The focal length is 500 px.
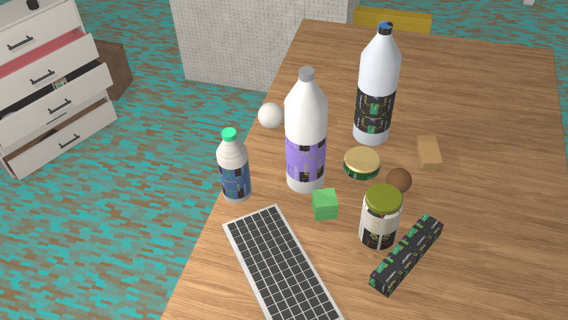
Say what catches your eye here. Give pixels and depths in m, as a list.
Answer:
- bottle (234, 167): 1.041 m
- box (429, 152): 1.189 m
- block (325, 204): 1.061 m

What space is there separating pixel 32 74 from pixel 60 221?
64.6cm

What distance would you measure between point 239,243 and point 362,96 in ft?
1.415

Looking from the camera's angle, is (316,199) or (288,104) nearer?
(288,104)

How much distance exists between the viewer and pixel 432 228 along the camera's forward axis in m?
1.026

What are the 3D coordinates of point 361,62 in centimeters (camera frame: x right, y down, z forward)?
(16.9, -21.3, 109.8)

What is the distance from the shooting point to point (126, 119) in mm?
2654

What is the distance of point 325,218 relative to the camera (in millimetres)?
1089

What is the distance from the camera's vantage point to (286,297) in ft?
3.127

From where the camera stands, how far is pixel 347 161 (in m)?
1.160

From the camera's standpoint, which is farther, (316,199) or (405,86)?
(405,86)

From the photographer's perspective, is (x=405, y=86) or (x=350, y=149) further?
(x=405, y=86)

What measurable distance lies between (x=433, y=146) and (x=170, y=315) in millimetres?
702

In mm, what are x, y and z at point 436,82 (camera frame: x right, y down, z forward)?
(421, -213, 1400)

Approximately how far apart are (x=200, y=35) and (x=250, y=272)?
6.157 ft

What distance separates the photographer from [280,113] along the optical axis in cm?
125.2

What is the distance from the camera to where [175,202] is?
89.12 inches

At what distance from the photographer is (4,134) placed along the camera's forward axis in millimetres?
2085
